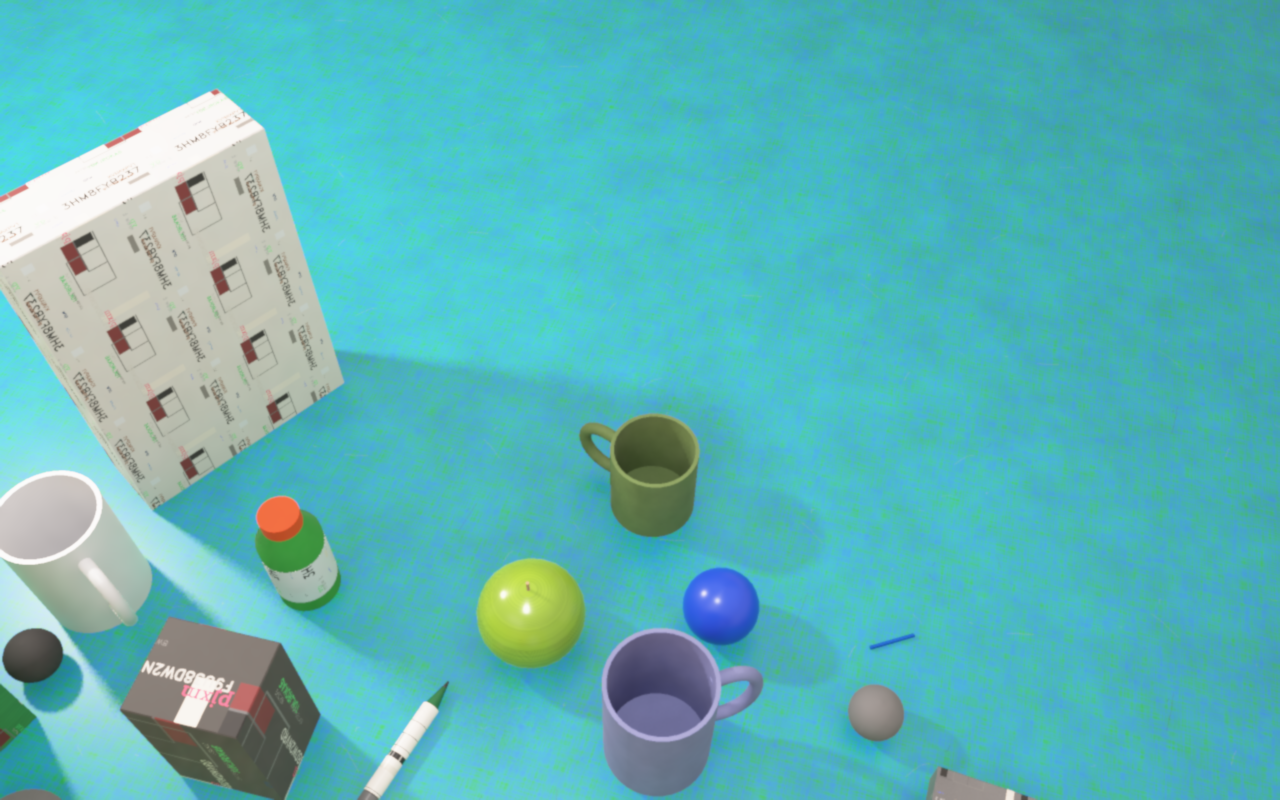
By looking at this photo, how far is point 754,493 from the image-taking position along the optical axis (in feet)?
3.11

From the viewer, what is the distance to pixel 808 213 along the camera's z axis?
1153 mm

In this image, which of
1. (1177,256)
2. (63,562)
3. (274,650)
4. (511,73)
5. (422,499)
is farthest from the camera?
(511,73)

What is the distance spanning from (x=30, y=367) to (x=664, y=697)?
2.120ft

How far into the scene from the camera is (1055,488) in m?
0.96

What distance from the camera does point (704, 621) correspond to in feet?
2.72

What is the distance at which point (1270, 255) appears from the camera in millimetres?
1128

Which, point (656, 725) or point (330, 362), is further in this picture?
point (330, 362)

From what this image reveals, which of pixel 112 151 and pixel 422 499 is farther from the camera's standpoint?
pixel 422 499

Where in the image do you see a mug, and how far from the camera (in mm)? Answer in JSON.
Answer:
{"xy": [84, 567], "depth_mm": 791}

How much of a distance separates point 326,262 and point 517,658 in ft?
1.59

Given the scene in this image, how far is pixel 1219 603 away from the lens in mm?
895

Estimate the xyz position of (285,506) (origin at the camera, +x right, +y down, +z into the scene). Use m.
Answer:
(-0.255, 0.077, 0.811)

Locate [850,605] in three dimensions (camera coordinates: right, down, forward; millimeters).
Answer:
(166, 162, 888)

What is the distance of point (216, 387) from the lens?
0.90 metres

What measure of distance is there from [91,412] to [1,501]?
3.41 inches

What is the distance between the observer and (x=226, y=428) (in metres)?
0.93

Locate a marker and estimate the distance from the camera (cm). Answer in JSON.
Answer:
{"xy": [403, 747], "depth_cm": 80.1}

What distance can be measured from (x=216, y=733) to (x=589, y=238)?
60.6 cm
